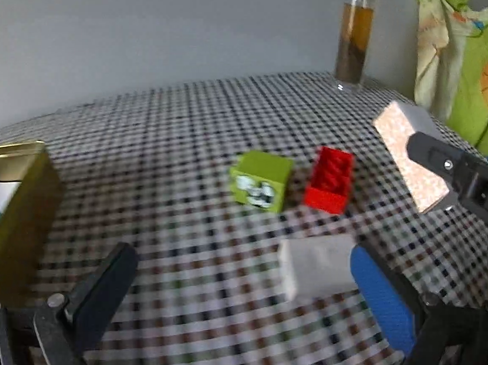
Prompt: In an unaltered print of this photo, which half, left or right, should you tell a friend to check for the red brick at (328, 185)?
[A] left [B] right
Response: [B] right

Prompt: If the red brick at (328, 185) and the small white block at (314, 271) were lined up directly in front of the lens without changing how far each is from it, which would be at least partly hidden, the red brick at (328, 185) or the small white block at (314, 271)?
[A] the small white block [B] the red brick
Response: [B] the red brick

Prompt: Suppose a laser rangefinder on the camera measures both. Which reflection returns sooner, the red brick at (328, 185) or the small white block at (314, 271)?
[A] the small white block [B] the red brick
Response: [A] the small white block

